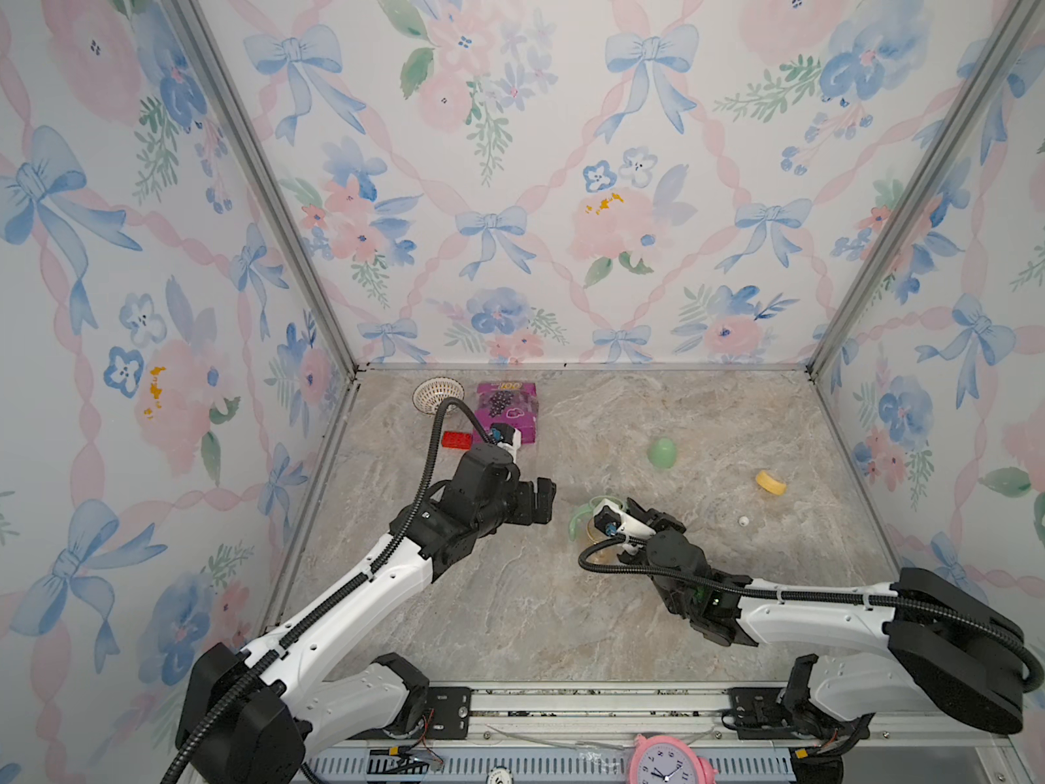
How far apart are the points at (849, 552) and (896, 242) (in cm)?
61.5
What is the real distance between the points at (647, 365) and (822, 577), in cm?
62.3
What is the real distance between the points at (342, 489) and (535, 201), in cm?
70.6
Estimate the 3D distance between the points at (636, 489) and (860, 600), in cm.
54.1
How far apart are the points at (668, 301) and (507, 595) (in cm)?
73.0
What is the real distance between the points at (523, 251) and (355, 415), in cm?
54.5
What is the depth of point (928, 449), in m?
0.904
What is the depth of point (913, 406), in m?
0.943
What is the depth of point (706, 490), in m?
1.021
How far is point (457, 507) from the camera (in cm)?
60.2
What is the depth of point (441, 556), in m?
0.548
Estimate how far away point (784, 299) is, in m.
1.121
